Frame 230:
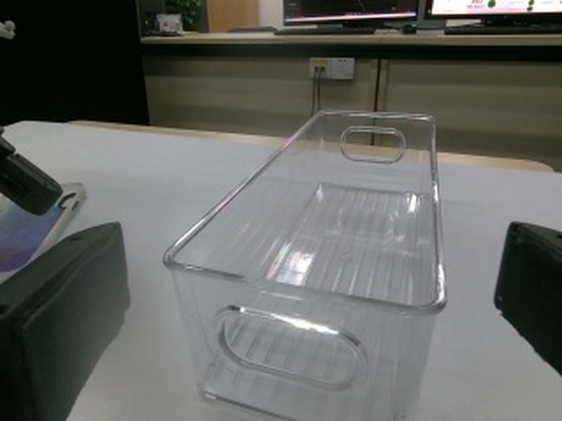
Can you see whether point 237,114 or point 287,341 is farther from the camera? point 237,114
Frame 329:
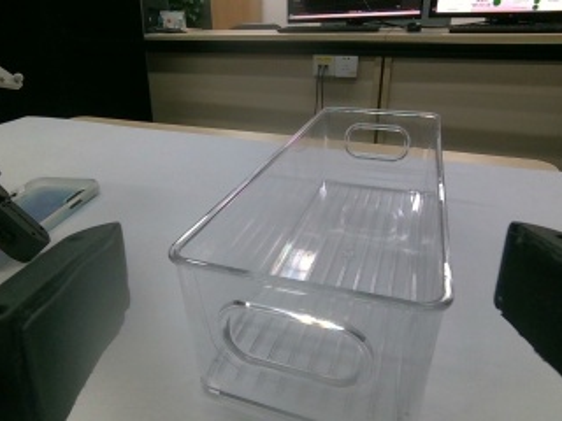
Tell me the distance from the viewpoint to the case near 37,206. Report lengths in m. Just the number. 0.33
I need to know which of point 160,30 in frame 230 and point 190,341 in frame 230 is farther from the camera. point 160,30 in frame 230
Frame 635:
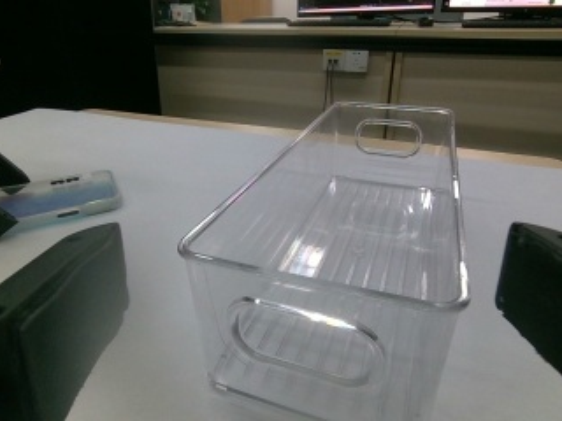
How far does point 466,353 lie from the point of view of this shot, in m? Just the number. 0.19
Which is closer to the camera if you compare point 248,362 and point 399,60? point 248,362
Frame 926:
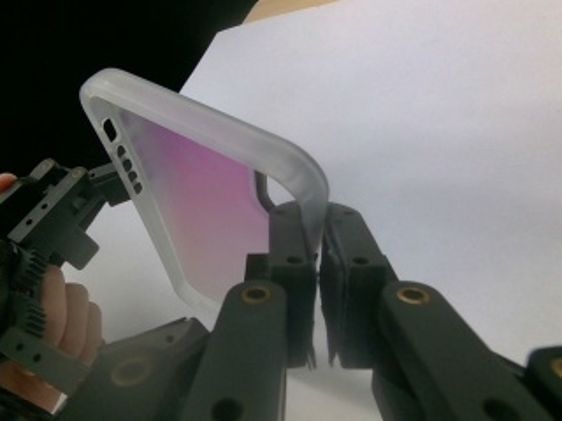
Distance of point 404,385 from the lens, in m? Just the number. 0.07
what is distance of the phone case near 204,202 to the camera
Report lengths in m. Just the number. 0.17
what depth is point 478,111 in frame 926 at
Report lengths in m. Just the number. 0.24
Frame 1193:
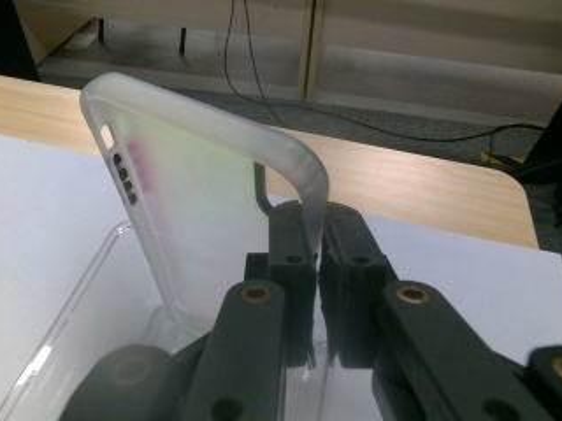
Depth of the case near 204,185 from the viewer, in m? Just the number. 0.13
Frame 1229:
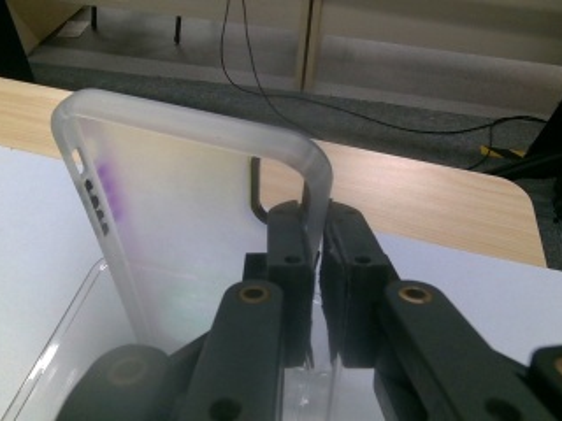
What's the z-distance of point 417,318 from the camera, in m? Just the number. 0.06
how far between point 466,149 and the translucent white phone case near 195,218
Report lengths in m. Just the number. 1.46
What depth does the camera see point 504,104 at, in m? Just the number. 1.55
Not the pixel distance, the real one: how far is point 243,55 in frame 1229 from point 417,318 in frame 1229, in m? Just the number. 1.74
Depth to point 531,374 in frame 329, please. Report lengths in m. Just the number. 0.18
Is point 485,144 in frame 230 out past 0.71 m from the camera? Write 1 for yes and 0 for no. 1
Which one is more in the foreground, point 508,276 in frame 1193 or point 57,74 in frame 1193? point 508,276 in frame 1193
